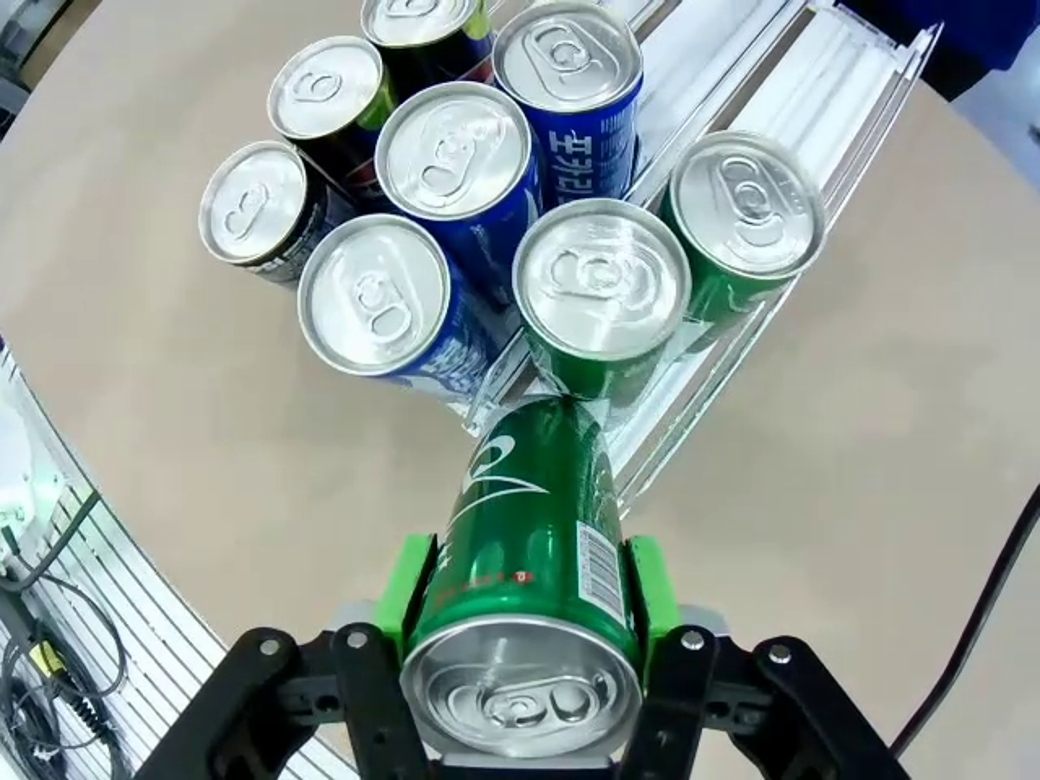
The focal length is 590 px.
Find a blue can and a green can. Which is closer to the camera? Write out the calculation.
Blue can: at (457, 166), depth ≈ 17.6 cm
Green can: at (522, 662), depth ≈ 9.8 cm
Compare the depths: 9.8 < 17.6
Answer: green can
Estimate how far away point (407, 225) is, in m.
0.18
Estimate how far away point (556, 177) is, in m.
0.22
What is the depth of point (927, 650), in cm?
27.3
